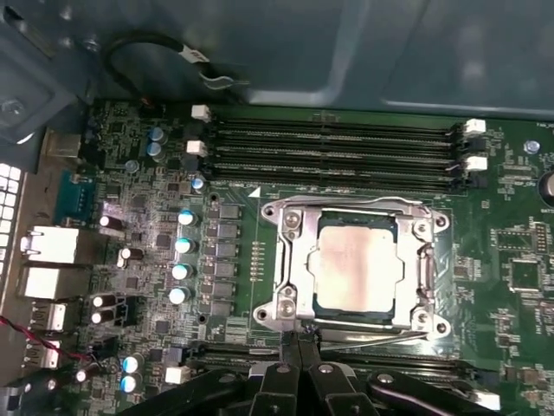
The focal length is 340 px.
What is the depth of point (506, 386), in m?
0.174
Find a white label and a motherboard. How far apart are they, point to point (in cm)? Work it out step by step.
White label: pixel (193, 55), depth ~ 16.3 cm
Motherboard: pixel (253, 223), depth ~ 19.2 cm
Gap across the image ~ 8.5 cm
Depth gap = 19.2 - 16.3 = 2.9 cm
Straight-line distance = sqrt(gap across the image**2 + depth gap**2) = sqrt(8.5**2 + 2.9**2) = 9.0 cm
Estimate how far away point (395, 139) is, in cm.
19.7
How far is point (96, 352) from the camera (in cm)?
16.7
